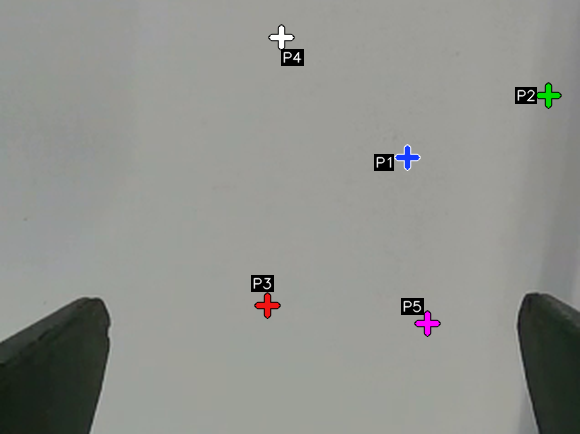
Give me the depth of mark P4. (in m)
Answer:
~0.283 m
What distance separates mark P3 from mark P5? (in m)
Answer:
~0.132 m
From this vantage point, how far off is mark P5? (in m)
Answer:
~0.402 m
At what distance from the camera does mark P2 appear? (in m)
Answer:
~0.456 m
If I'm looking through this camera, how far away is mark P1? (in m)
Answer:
~0.359 m
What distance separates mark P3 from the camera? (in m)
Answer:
~0.306 m
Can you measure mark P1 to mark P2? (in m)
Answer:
~0.153 m
